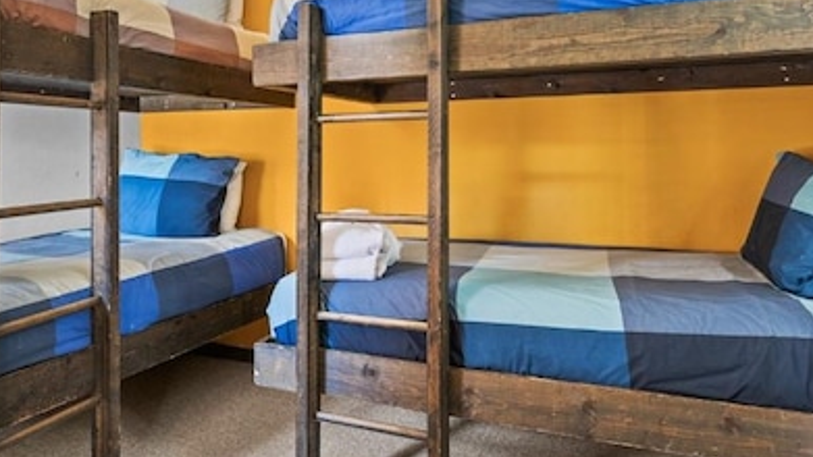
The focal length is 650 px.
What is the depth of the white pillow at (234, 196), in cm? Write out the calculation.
Endpoints: (239, 159), (227, 232)
Actual size ~ 40.1 cm
Size in the image = sqrt((239 - 227)**2 + (232 - 159)**2) = 74 px
Distance from the camera = focal length * actual size / size in the image = 650 * 40.1 / 74 = 352.2 cm
